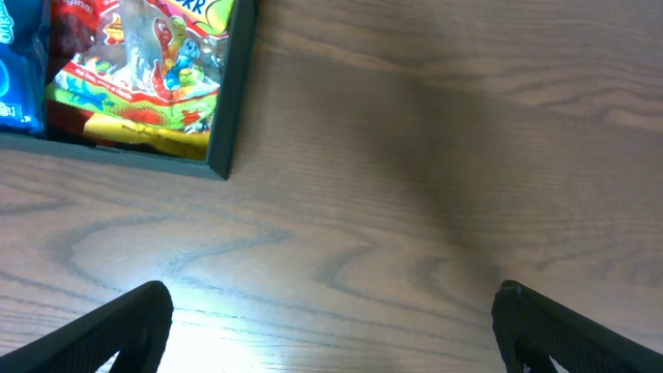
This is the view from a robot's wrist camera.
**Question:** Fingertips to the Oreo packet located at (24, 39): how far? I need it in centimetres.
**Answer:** It's 28.8 cm.

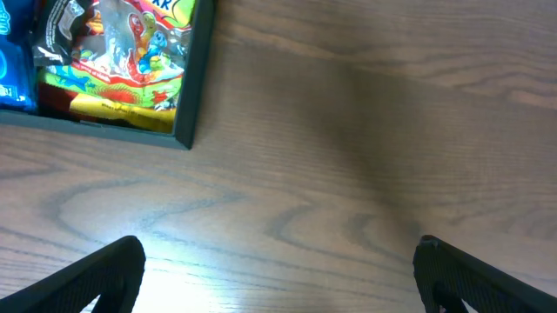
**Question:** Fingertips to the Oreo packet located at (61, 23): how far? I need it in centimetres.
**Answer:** It's 29.5 cm.

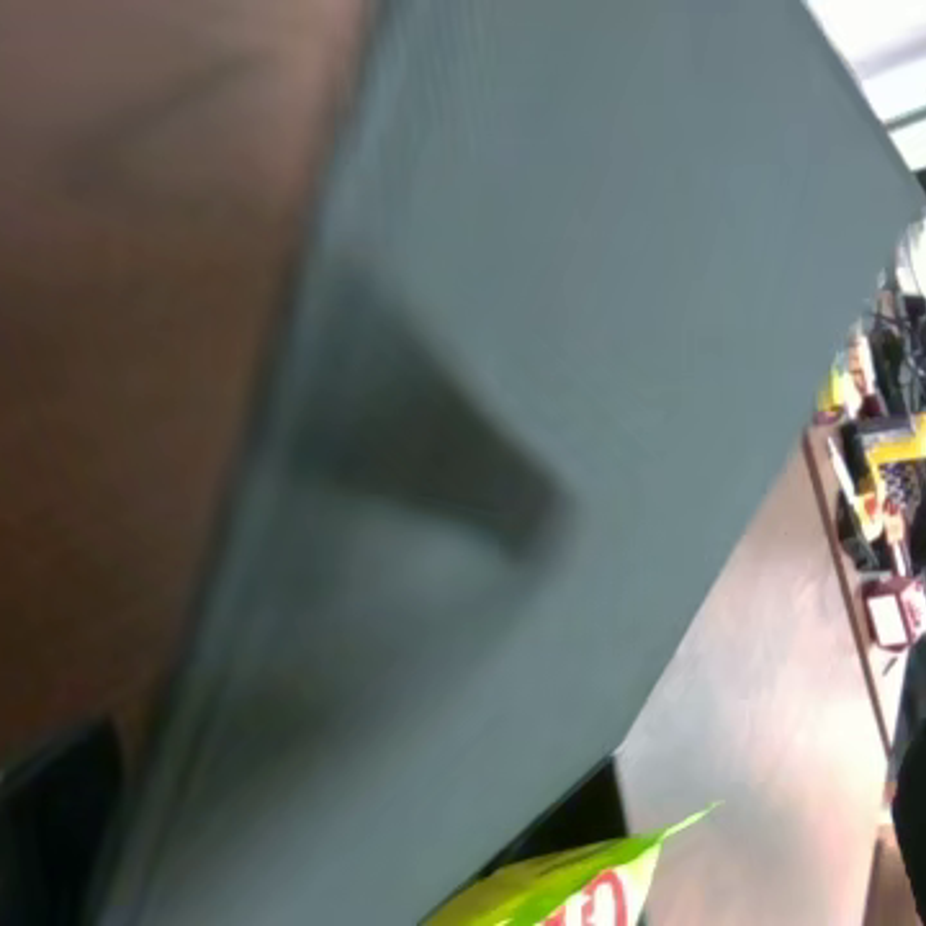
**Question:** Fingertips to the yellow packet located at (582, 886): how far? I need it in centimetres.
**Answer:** It's 13.9 cm.

